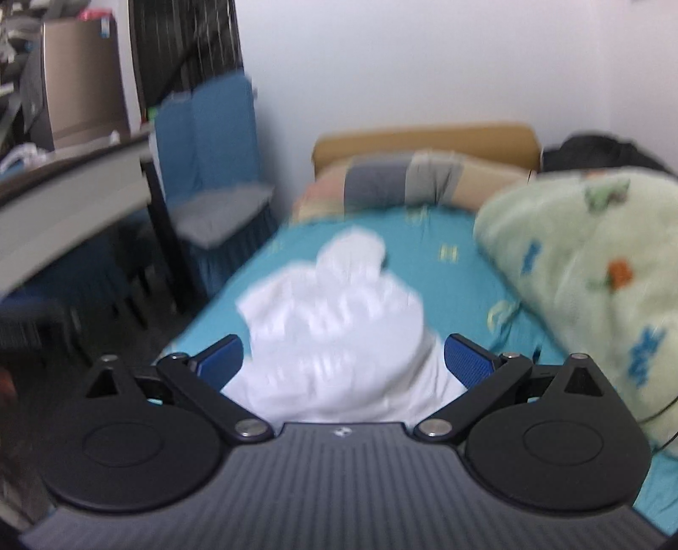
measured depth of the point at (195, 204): 106.2 centimeters
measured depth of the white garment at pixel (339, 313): 36.5 centimeters
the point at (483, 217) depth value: 50.8 centimeters
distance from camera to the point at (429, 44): 91.1 centimeters
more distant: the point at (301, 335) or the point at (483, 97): the point at (483, 97)
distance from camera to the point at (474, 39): 84.9 centimeters
